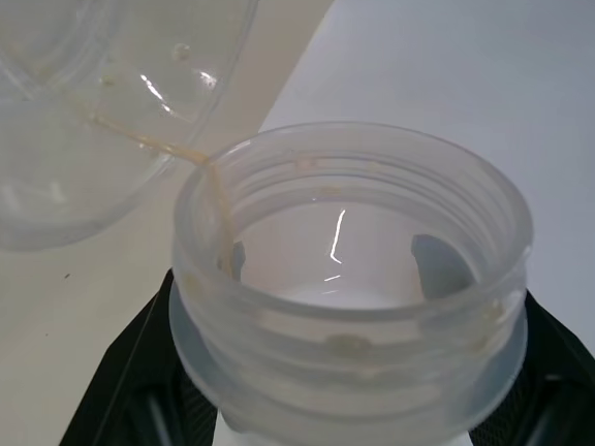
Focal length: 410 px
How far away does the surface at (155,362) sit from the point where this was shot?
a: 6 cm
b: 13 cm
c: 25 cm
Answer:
a
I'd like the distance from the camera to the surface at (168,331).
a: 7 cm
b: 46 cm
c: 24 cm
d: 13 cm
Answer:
a
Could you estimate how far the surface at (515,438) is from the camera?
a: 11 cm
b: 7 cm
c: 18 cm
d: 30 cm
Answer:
b
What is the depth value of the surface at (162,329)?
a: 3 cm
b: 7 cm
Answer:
b
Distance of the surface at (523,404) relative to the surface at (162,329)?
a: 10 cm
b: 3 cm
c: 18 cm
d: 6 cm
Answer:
d
